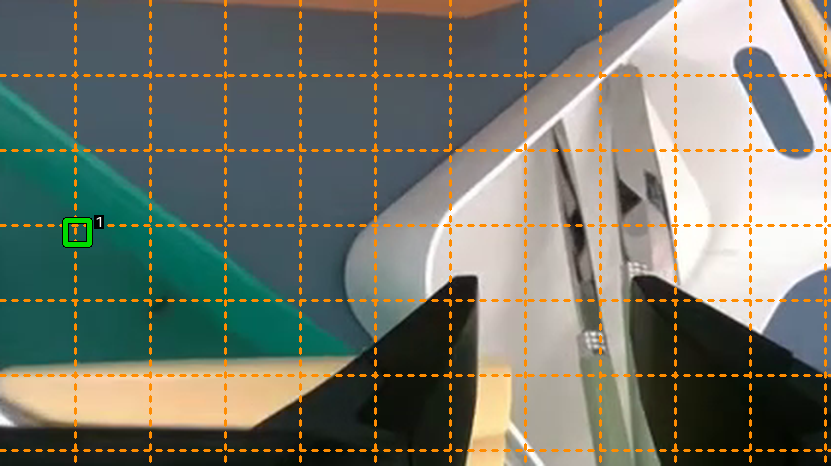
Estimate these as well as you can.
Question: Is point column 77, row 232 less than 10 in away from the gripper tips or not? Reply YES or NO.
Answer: YES

